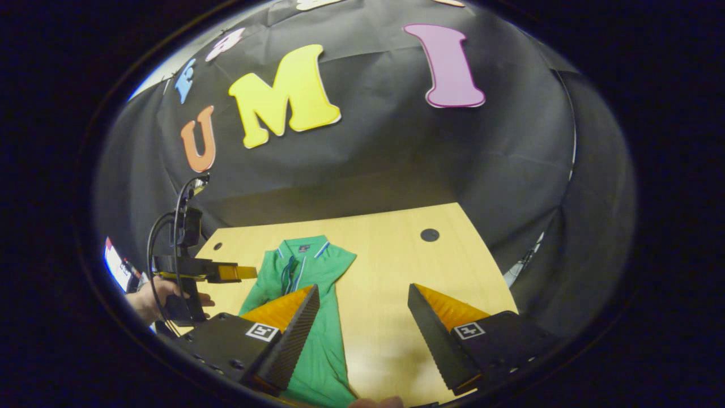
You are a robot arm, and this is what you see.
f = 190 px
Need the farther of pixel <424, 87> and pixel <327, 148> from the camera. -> pixel <327, 148>
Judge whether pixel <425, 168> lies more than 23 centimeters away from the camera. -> yes
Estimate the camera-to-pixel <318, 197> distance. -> ~57.2 centimeters
